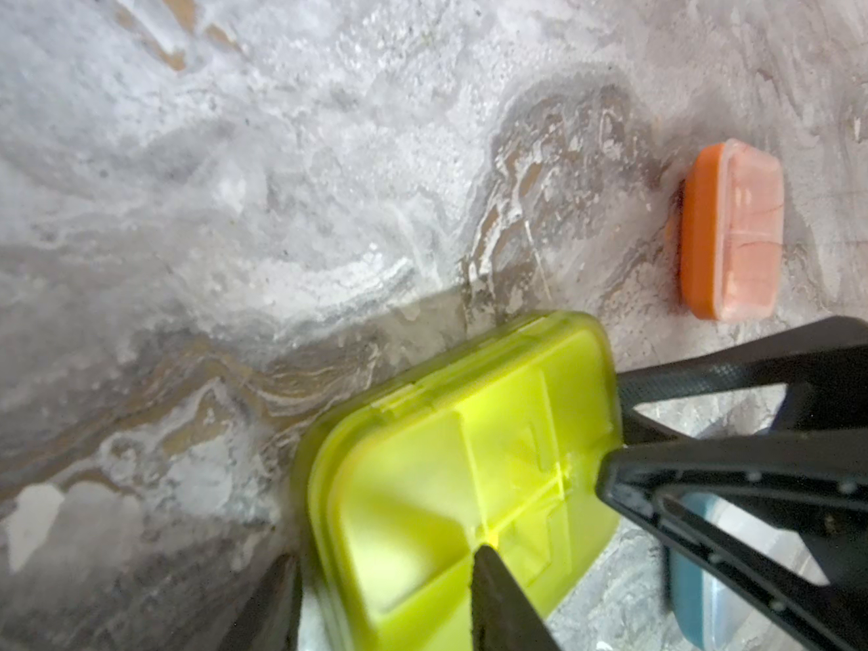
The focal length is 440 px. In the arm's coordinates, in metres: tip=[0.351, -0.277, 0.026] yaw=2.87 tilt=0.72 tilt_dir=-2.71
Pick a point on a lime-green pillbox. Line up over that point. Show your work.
Lime-green pillbox: at (446, 460)
Where the gripper would land: (383, 567)
Offset right in the image ≈ 0.009 m
Offset up in the image ≈ 0.022 m
Image right, in the arm's axes = (cos(yaw), sin(yaw)) = (cos(2.87), sin(2.87)) = (-0.963, 0.268)
Image up, in the arm's axes = (-sin(yaw), cos(yaw)) = (-0.268, -0.963)
Move = offset right · image right + offset up · image up = 0.009 · (-0.963, 0.268) + 0.022 · (-0.268, -0.963) = (-0.015, -0.019) m
New position = tip + move = (0.351, -0.277) + (-0.015, -0.019) = (0.336, -0.296) m
Distance to move = √((-0.015)² + (-0.019)²) = 0.024 m
Already lined up (within 0.02 m)? 0.024 ≥ 0.02, so no
